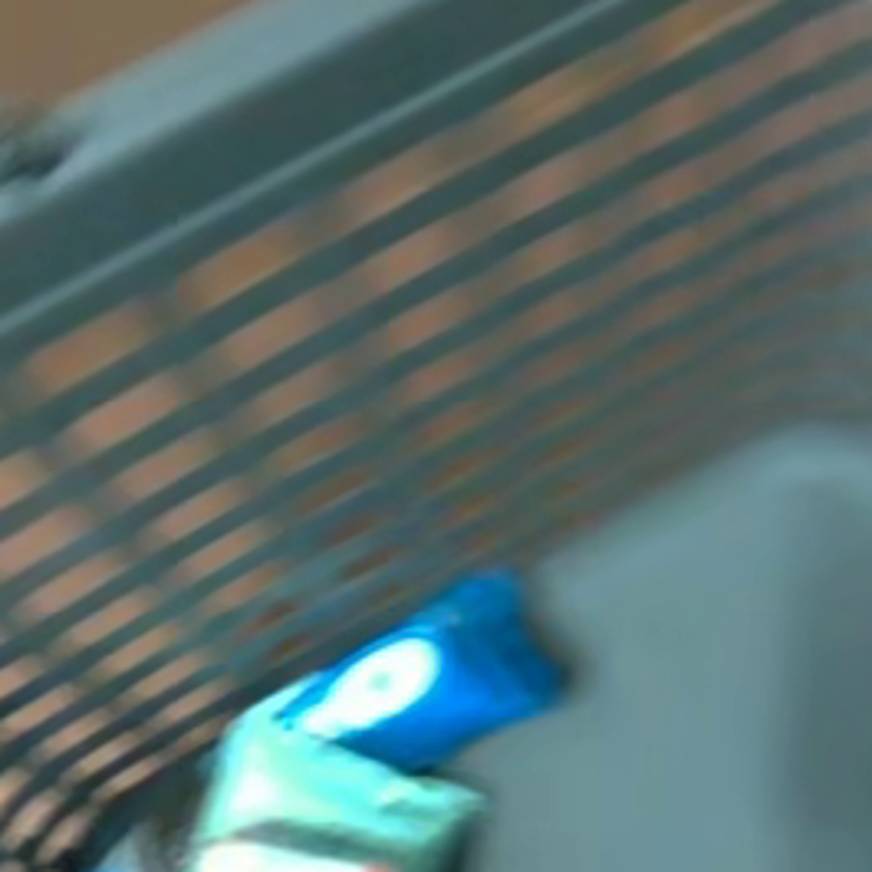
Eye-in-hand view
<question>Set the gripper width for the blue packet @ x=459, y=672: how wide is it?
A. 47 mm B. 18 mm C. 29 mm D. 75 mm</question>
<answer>A. 47 mm</answer>
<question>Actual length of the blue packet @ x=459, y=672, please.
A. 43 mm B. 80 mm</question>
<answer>B. 80 mm</answer>
